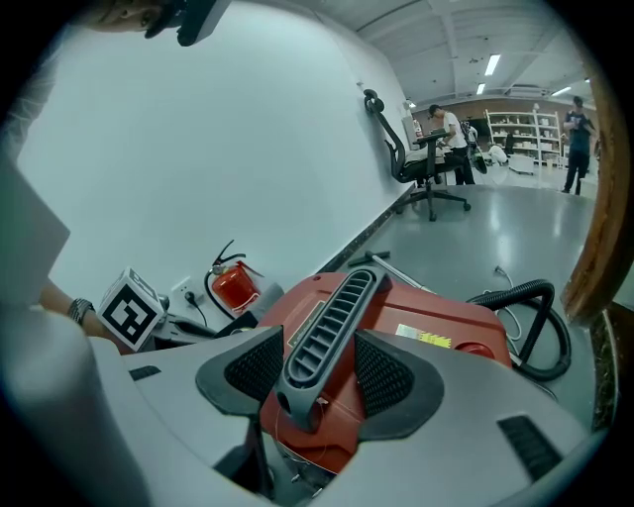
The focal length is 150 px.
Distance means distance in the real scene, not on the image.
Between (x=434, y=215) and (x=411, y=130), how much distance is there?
1617 mm

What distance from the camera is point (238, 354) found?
64 mm

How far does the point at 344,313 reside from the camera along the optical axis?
111 millimetres

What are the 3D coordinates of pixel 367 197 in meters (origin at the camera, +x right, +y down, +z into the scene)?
(0.383, -0.456, 1.092)

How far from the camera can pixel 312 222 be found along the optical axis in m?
0.79

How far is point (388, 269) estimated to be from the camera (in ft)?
2.29

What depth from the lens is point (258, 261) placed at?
24.61 inches

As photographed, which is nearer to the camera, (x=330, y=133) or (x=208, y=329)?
(x=208, y=329)

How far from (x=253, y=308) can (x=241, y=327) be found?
41 millimetres

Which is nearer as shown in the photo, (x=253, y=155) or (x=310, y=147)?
(x=253, y=155)

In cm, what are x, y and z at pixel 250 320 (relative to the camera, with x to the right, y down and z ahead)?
(-12.4, 11.8, 24.7)

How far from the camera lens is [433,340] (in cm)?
9.0

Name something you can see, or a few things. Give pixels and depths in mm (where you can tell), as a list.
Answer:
- black hose (532, 332)
- handle (333, 323): 103 mm

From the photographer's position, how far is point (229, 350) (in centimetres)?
6.5

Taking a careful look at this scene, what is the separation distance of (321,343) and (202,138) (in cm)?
73.0

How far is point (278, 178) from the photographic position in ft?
2.06

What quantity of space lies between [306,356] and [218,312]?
62.1 centimetres

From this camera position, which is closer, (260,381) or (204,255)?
(260,381)
